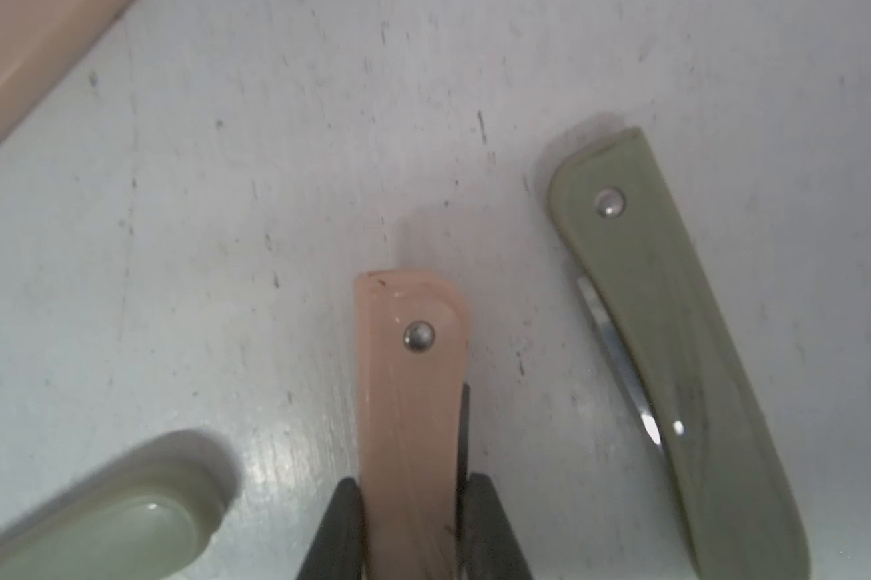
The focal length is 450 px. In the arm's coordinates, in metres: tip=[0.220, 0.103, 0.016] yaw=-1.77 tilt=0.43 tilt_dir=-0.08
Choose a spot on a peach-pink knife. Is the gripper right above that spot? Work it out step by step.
Peach-pink knife: pixel (415, 386)
Going straight down, the gripper lands at: (395, 499)
Gap right in the image ≈ 0.004 m
Gap up in the image ≈ 0.026 m
Image right, in the arm's axes = (cos(yaw), sin(yaw)) = (cos(-1.77), sin(-1.77)) = (-0.198, -0.980)
Image up, in the arm's axes = (-sin(yaw), cos(yaw)) = (0.980, -0.198)
Move = gap right * image right + gap up * image up = 0.004 * (-0.198, -0.980) + 0.026 * (0.980, -0.198) = (0.025, -0.009) m
New position = tip + move = (0.220, 0.103) + (0.025, -0.009) = (0.245, 0.094) m
Length of the move = sqrt(0.025^2 + (-0.009)^2) = 0.027 m
Lined up (within 0.02 m)? 0.027 >= 0.02, so no
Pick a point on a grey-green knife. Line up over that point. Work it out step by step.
Grey-green knife: pixel (680, 386)
Going straight down, the gripper lands at: (395, 499)
Gap right in the image ≈ 0.054 m
Gap up in the image ≈ 0.025 m
Image right, in the arm's axes = (cos(yaw), sin(yaw)) = (cos(-1.77), sin(-1.77)) = (-0.198, -0.980)
Image up, in the arm's axes = (-sin(yaw), cos(yaw)) = (0.980, -0.198)
Move = gap right * image right + gap up * image up = 0.054 * (-0.198, -0.980) + 0.025 * (0.980, -0.198) = (0.014, -0.058) m
New position = tip + move = (0.220, 0.103) + (0.014, -0.058) = (0.234, 0.045) m
Length of the move = sqrt(0.014^2 + (-0.058)^2) = 0.060 m
Already lined up (within 0.02 m)? 0.060 >= 0.02, so no
